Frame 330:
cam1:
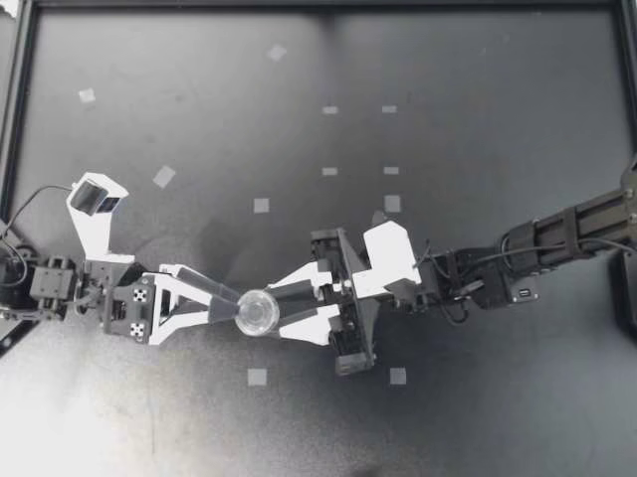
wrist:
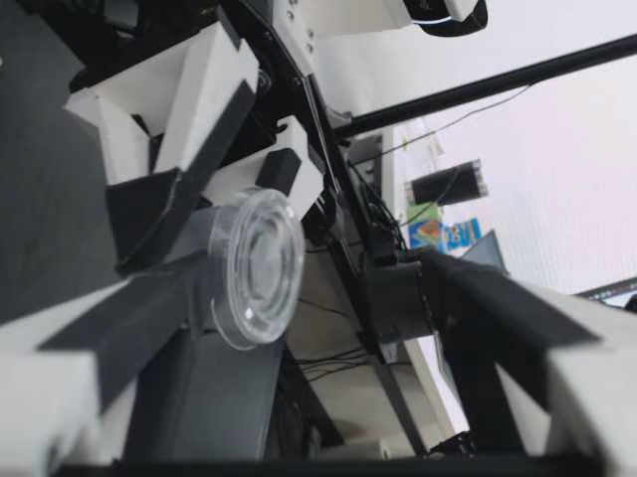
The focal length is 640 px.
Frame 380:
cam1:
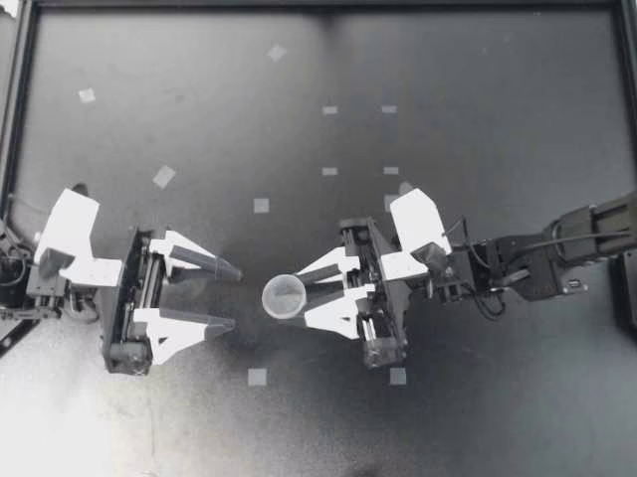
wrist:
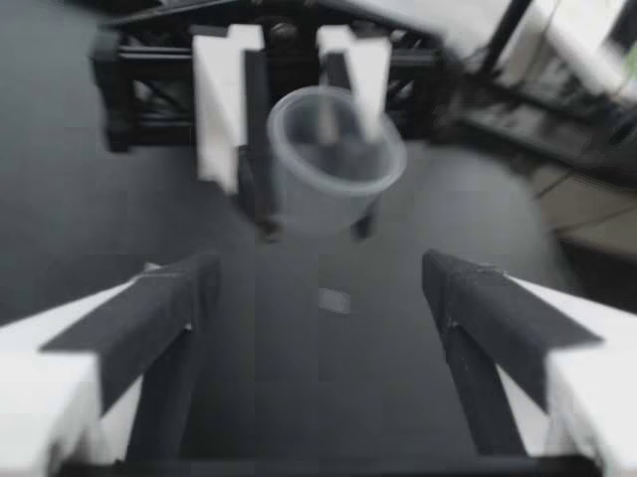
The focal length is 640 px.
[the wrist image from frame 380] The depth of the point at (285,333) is 35.1cm.
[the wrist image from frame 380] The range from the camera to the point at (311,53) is 26.4cm.
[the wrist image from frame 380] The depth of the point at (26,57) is 46.1cm.
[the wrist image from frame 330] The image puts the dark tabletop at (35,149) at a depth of 30.0cm.
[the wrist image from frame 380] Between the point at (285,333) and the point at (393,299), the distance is 8.6cm.
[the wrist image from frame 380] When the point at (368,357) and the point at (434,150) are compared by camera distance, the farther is the point at (434,150).
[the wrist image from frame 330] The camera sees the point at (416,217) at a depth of 127.5cm.
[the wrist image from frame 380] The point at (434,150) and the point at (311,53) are 34.5cm apart.
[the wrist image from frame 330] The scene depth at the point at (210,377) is 40.2cm.
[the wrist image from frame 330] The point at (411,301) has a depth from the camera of 74.6cm.
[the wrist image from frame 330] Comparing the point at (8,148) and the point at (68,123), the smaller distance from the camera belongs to the point at (8,148).
